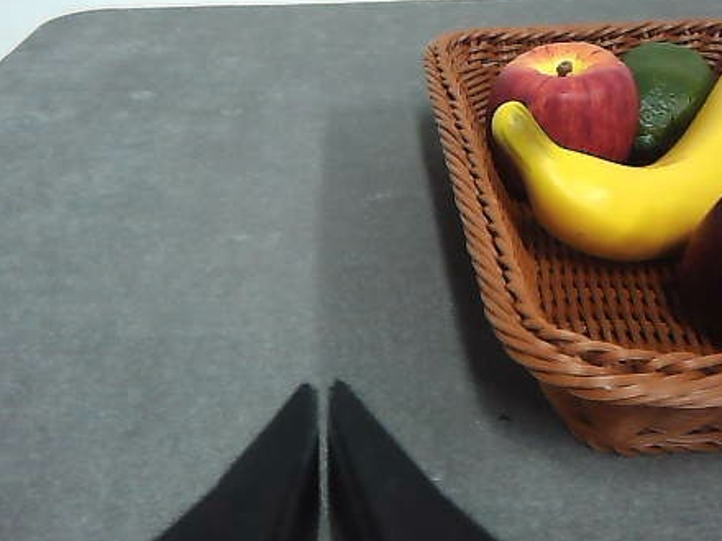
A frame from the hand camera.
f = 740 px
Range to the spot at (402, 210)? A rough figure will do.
~39 cm
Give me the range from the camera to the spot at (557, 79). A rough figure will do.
~34 cm
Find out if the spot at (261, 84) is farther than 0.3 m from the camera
Yes
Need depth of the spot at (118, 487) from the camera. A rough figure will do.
~25 cm
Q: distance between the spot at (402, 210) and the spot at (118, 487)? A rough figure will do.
~20 cm
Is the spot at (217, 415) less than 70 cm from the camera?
Yes
